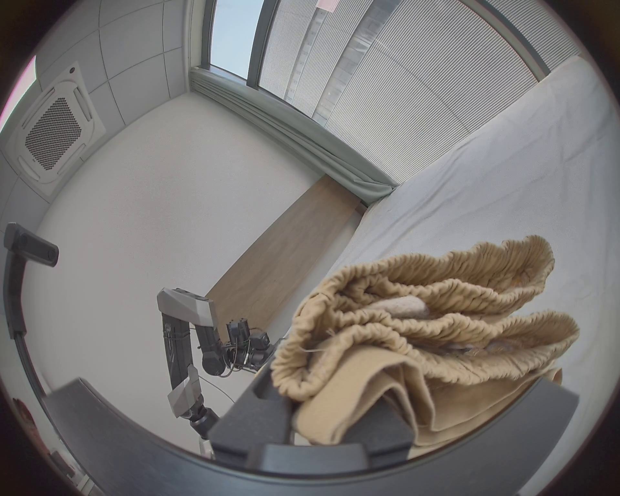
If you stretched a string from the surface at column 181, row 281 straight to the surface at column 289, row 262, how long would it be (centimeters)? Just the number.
67.6
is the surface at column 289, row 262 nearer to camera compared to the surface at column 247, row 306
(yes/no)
No
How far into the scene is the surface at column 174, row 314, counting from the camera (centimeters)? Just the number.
30.8
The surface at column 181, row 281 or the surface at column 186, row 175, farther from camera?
surface at column 186, row 175
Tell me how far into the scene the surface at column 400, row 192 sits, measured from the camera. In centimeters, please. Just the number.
95.0
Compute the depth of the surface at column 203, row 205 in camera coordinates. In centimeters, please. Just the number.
101.7
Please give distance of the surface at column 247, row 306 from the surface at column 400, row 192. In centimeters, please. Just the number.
116.4
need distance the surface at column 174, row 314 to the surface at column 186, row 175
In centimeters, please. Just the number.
118.5
